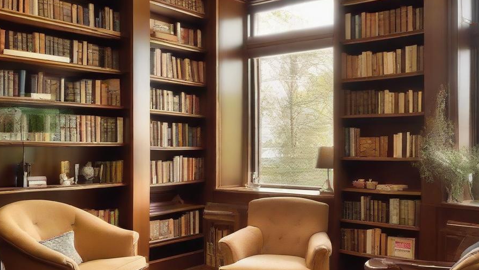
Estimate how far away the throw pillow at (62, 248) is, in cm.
338.7
